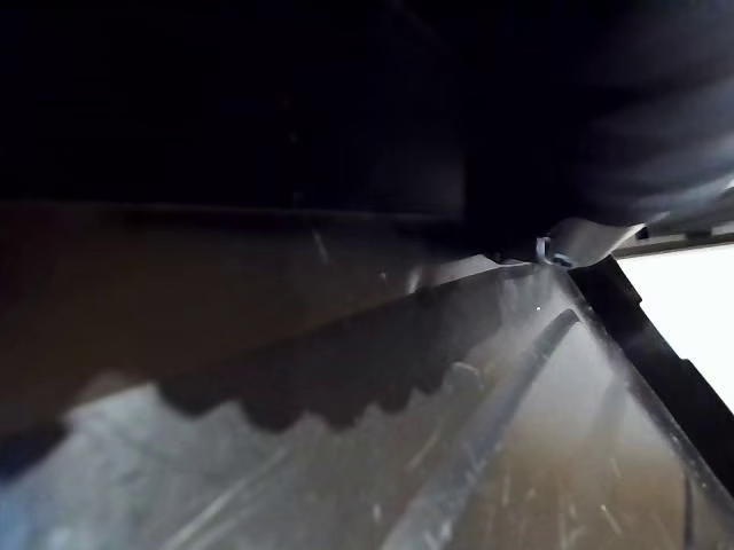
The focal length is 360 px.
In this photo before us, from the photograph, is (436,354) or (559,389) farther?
(559,389)

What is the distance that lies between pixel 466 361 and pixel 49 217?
8.9 cm

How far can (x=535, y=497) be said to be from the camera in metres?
0.094

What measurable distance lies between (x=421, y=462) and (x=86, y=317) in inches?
2.54

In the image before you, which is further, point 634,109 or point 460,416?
point 460,416

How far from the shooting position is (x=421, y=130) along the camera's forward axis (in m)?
0.078

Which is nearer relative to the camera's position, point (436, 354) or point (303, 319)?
point (303, 319)

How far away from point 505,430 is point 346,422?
0.178ft

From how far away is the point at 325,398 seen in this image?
0.212ft

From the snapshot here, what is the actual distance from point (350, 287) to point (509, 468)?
64mm

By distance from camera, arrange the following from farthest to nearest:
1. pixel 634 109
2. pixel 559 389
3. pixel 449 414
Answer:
pixel 559 389, pixel 449 414, pixel 634 109

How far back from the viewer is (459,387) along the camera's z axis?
0.093 meters

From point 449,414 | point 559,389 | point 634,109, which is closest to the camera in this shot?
point 634,109

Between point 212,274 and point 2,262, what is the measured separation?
0.023m

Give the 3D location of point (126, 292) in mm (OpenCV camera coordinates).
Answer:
(-33, 0, 48)

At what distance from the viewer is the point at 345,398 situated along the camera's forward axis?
0.223 ft

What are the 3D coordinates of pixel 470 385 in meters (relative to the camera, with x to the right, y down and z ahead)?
(0.026, 0.024, 0.097)

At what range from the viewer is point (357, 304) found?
7.6cm

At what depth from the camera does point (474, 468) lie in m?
0.086

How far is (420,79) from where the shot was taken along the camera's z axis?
0.071 metres

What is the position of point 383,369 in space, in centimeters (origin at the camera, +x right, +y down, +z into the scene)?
(0.2, 1.6, 7.7)

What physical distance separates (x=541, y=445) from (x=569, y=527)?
2.1 cm

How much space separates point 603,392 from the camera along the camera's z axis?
14.6 cm
